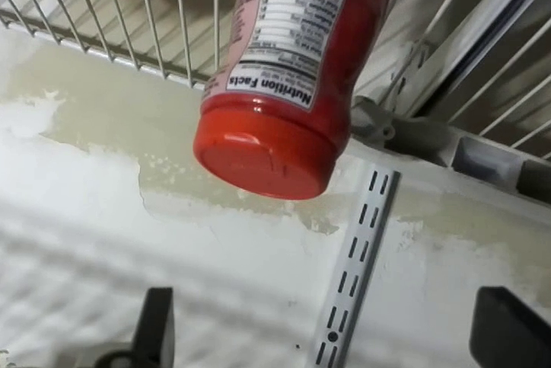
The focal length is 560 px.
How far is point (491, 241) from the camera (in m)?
0.488
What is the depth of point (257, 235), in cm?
49.6
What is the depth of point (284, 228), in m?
0.497
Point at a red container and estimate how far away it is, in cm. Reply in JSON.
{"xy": [310, 11], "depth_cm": 23.6}
